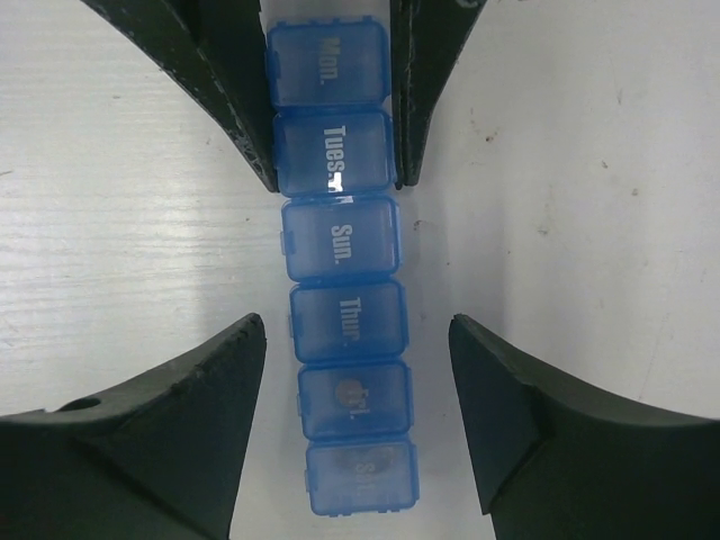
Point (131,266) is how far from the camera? approx. 17.1 centimetres
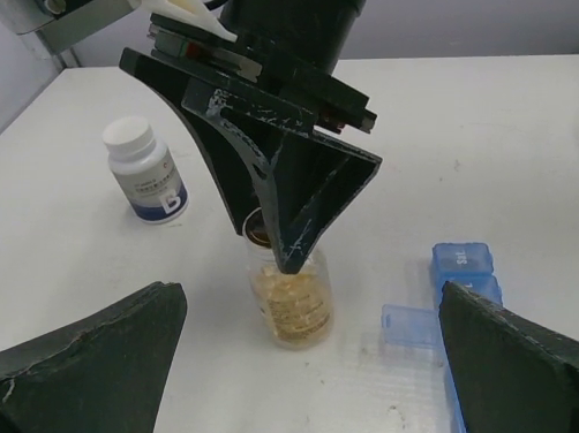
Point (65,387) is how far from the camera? approx. 8.2 centimetres
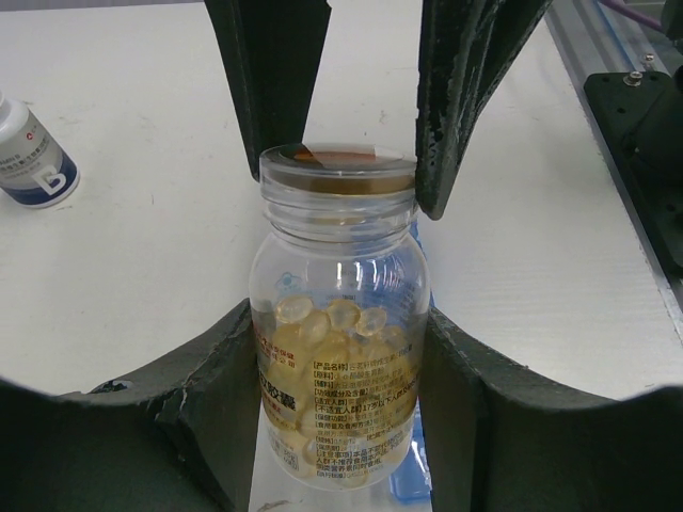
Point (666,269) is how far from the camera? approx. 26.7 centimetres
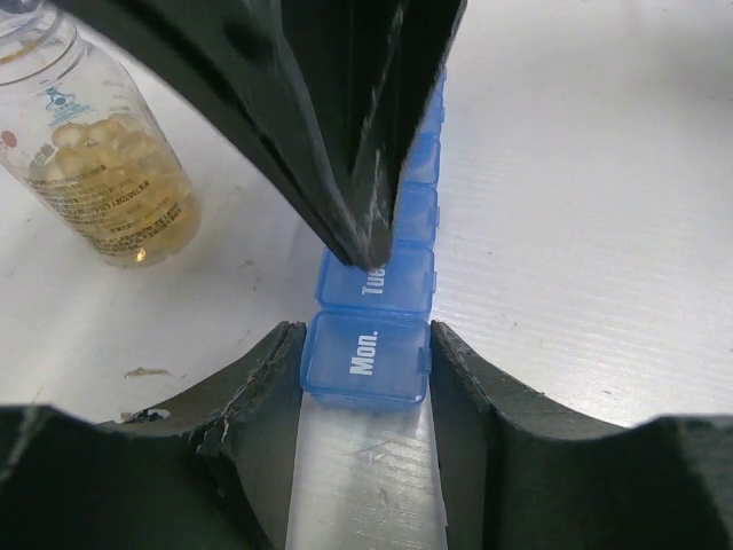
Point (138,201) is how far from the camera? approx. 16.3 centimetres
